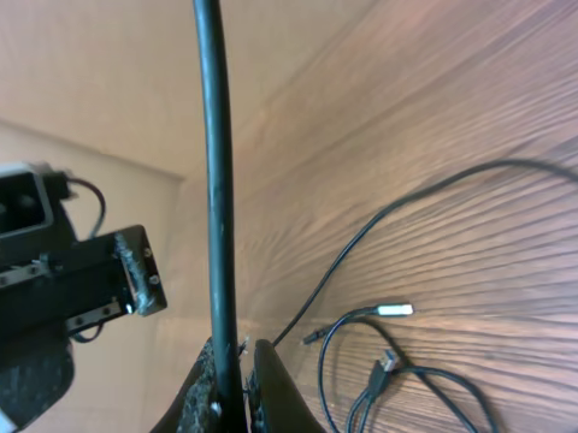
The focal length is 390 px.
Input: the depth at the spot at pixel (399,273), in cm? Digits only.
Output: 35.4
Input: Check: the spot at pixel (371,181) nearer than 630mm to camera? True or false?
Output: true
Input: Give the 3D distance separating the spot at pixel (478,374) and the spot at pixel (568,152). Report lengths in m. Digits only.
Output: 0.156
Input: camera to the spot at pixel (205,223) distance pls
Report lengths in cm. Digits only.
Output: 82.5
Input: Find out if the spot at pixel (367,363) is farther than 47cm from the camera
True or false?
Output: false
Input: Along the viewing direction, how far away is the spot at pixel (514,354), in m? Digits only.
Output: 0.262
